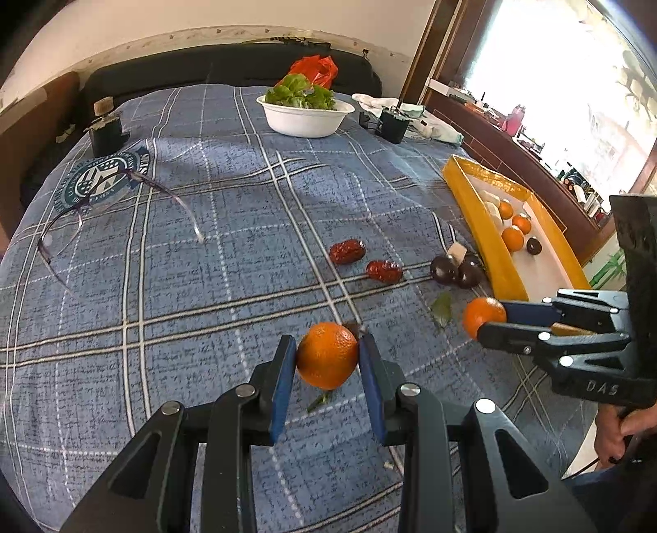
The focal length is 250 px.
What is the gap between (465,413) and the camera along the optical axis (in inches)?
2.63

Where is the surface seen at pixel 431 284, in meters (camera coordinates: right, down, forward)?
(0.098, 0.008, 0.224)

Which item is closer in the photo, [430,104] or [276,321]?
[276,321]

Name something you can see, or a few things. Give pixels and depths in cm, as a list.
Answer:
- blue cloth [205,246]: 19.2 cm

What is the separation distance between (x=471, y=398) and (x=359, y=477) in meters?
0.11

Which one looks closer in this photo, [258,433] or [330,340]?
[258,433]

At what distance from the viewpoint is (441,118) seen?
1.09 m

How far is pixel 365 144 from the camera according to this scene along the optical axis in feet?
1.21

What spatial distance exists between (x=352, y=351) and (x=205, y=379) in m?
0.09

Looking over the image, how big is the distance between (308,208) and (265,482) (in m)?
0.23

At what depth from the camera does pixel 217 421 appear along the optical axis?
6.0 cm

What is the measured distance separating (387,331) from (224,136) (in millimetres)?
338

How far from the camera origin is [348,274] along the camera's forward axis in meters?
0.21

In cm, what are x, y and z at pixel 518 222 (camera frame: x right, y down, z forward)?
(30.5, -8.5, 31.4)

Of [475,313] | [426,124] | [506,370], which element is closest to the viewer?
[475,313]

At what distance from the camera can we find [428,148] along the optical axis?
0.45m

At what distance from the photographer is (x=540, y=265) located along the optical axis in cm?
29.3

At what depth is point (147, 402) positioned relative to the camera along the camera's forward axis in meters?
0.11
